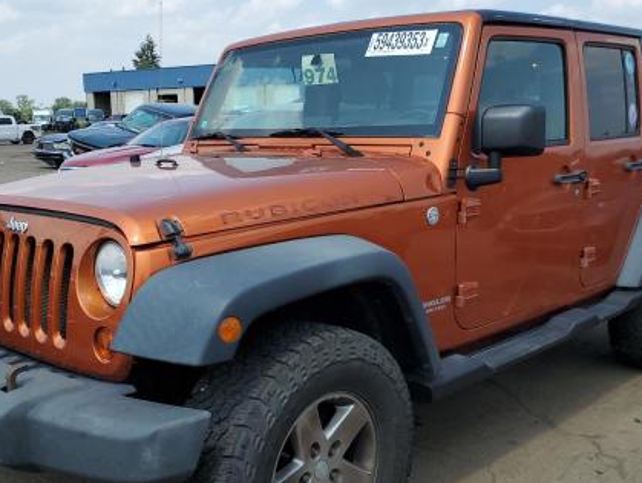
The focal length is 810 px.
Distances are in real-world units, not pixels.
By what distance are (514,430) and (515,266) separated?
951 mm

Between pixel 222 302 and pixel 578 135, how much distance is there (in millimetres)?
2397

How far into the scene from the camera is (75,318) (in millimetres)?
2365

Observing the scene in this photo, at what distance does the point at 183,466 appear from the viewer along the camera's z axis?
2.06 meters

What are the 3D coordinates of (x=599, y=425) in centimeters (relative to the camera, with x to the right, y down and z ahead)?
(139, 92, 402)

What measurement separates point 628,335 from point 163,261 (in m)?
3.28

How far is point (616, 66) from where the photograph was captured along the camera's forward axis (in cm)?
431

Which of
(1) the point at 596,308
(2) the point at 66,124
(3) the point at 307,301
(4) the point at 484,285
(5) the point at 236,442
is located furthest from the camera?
(2) the point at 66,124

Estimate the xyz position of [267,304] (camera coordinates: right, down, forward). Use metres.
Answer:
(-0.15, 0.17, 2.23)

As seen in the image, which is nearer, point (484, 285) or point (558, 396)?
point (484, 285)

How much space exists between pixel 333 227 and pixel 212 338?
75cm

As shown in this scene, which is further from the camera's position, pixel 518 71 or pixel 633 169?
pixel 633 169

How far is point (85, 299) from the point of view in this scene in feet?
7.75

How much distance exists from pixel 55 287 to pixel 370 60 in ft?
5.43

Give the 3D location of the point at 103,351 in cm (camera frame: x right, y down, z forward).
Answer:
(-63, 32, 233)

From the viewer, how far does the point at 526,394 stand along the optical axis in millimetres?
4442

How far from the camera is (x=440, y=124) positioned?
314cm

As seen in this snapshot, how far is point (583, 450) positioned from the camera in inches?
146

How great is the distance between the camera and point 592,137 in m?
4.00

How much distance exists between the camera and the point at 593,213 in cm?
400

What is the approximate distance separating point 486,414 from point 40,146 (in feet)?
62.4

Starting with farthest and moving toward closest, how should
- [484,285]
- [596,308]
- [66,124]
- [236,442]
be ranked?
[66,124]
[596,308]
[484,285]
[236,442]

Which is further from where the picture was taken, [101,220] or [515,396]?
[515,396]
